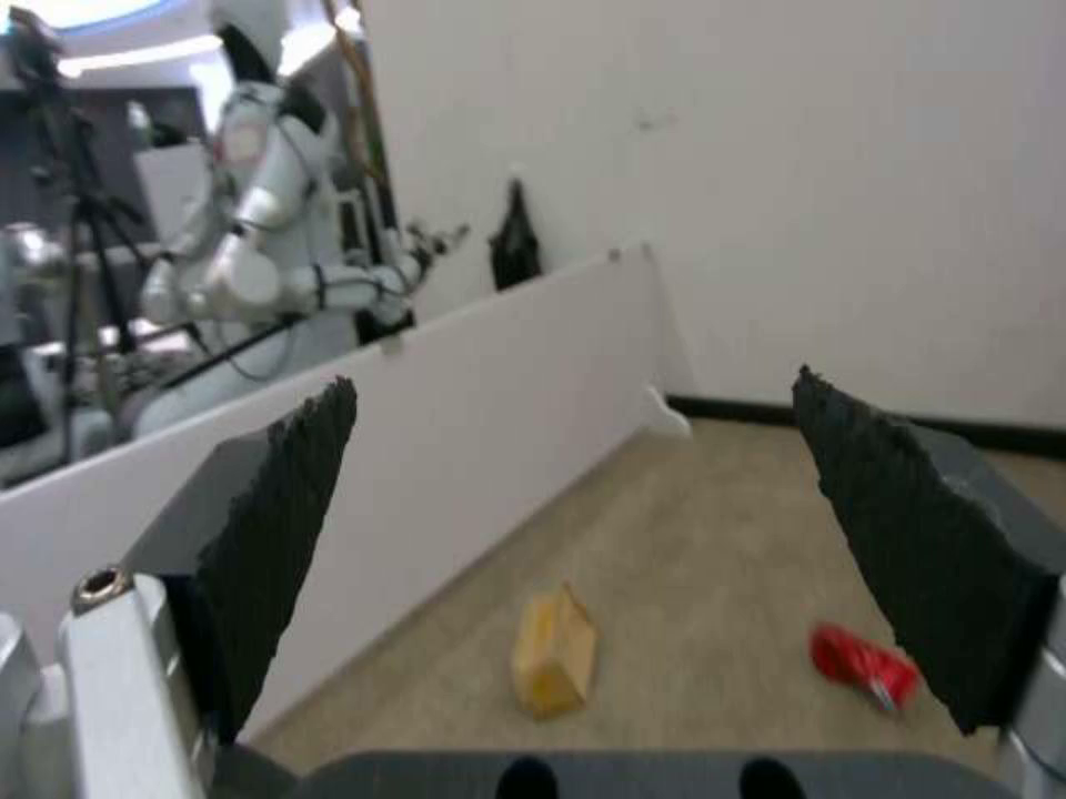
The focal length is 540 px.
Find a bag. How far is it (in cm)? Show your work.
Location: (554, 656)
Opposite edges: (514, 647), (596, 655)
Apparent span = sqrt((596 - 514)^2 + (655 - 647)^2) = 82 px
Actual span: about 13.1 cm
Depth = focal length * actual span / apparent span = 540 * 13.1 / 82 = 86.3 cm
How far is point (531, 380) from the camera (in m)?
1.244
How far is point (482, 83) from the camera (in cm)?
187.3
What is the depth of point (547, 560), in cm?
112.3
